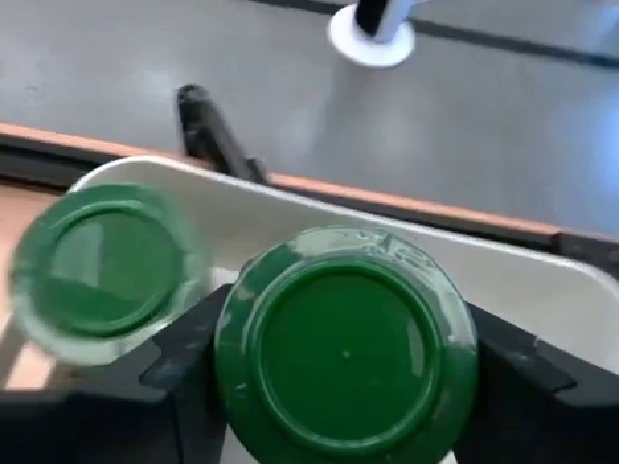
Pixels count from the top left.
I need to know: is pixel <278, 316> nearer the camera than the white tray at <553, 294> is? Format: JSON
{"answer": true}
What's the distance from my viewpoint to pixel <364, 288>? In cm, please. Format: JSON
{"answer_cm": 7.3}
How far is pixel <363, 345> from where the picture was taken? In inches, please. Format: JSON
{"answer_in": 2.8}
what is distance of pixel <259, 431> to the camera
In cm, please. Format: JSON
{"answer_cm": 7.0}
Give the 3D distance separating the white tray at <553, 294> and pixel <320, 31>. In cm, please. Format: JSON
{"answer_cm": 144.4}
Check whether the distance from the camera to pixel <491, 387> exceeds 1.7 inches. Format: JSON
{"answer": true}
